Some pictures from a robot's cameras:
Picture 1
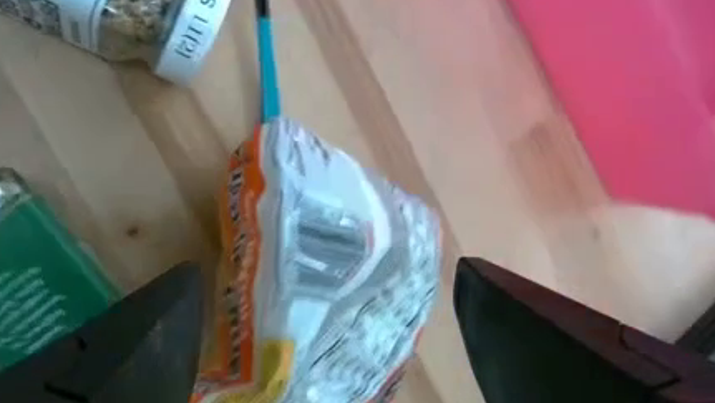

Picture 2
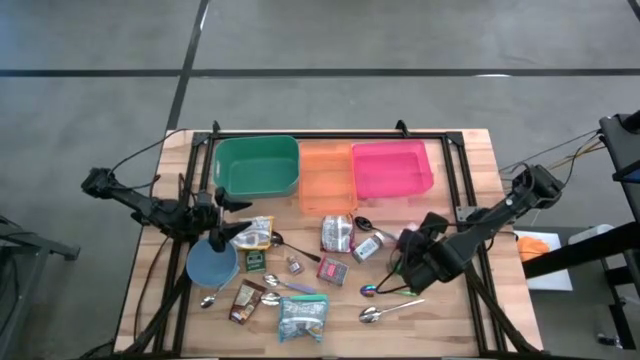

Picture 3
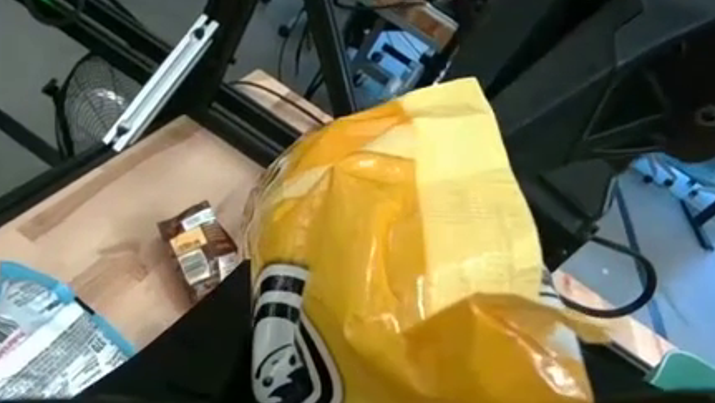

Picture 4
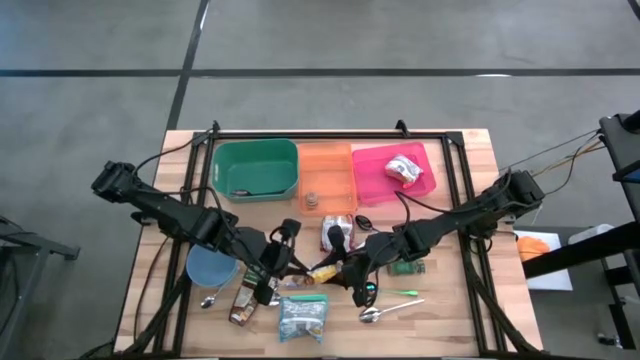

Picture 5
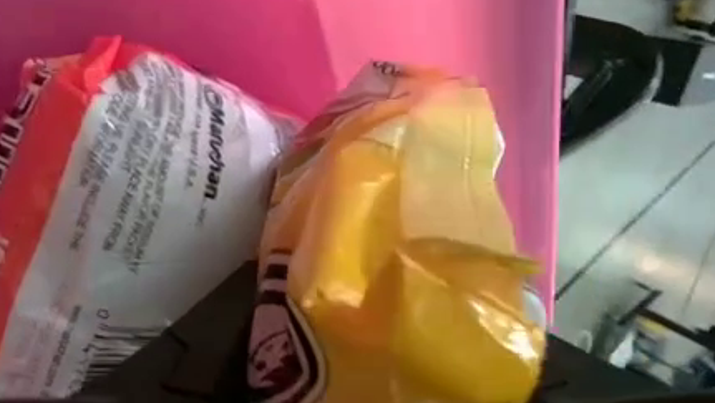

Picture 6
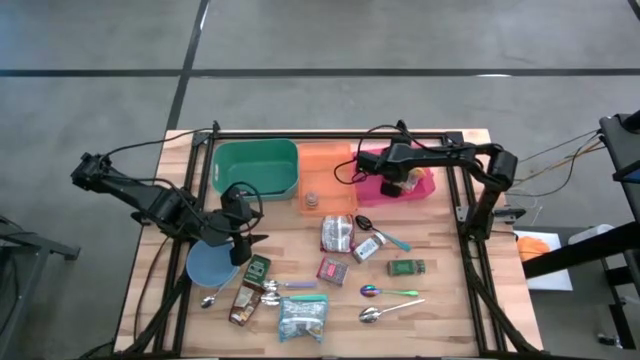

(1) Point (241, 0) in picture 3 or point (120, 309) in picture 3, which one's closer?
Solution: point (120, 309) in picture 3
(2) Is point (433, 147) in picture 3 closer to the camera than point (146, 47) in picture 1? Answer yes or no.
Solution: yes
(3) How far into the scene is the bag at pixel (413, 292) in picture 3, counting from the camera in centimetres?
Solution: 6.1
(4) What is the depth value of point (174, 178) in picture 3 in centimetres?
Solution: 47.2
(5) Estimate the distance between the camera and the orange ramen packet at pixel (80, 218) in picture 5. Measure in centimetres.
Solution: 8.2
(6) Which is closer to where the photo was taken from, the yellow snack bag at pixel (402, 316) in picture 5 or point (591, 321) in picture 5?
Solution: yellow snack bag at pixel (402, 316) in picture 5
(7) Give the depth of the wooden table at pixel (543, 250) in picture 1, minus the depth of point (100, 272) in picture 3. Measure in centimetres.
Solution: -7.6
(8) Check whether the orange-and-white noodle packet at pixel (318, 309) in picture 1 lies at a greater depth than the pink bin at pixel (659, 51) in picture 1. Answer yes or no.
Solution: no
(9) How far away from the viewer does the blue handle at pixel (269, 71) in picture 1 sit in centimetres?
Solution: 21.4
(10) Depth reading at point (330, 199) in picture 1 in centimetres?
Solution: 15.9
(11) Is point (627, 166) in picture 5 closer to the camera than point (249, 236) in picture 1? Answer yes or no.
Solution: no
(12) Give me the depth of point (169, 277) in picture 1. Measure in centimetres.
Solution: 9.3
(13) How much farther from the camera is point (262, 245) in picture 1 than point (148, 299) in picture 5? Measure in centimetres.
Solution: 6.0
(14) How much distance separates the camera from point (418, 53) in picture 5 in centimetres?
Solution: 16.7
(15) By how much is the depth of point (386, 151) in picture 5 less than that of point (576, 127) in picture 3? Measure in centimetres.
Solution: 3.7
